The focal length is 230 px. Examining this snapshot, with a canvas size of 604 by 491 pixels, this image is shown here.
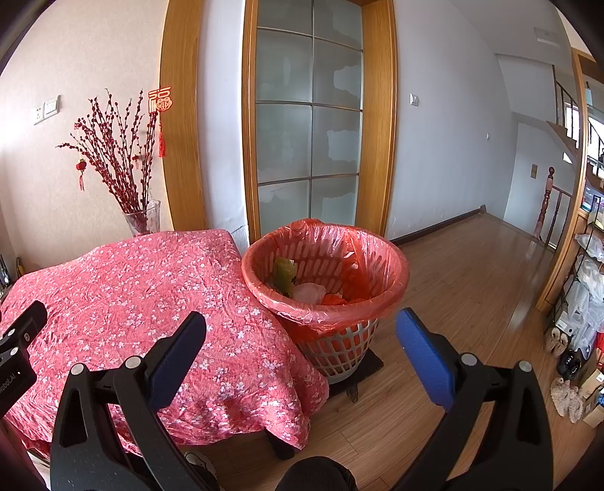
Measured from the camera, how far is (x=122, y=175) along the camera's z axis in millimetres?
519

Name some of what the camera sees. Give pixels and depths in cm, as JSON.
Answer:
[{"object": "red plastic bag", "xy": [362, 261], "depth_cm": 48.8}, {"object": "green wrapper", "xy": [285, 274], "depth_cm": 42.1}, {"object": "orange scrap", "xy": [334, 299], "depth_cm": 47.8}, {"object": "waste basket", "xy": [332, 348], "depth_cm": 34.4}, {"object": "wooden floor", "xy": [453, 302], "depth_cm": 123.4}]

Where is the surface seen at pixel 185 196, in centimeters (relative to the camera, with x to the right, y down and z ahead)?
(-49.9, -21.1, 90.6)

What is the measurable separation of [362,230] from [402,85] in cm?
143.1

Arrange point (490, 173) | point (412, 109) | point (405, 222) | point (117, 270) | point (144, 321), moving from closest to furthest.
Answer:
1. point (144, 321)
2. point (117, 270)
3. point (412, 109)
4. point (405, 222)
5. point (490, 173)

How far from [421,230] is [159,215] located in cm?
210.1

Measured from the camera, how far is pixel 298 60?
3.691 feet

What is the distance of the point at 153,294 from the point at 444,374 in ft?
1.25

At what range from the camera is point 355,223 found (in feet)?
6.24

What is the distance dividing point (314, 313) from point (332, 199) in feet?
5.00

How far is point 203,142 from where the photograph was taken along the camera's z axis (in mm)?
863

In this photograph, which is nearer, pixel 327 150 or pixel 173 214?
pixel 173 214

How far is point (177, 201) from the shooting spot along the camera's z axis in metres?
0.89

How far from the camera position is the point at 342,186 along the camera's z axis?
1.71 meters

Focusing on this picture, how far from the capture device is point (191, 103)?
2.435 feet

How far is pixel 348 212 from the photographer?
6.081 ft

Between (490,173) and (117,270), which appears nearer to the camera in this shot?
(117,270)

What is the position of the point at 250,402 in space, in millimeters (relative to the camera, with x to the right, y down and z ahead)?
(-59, 182, 223)
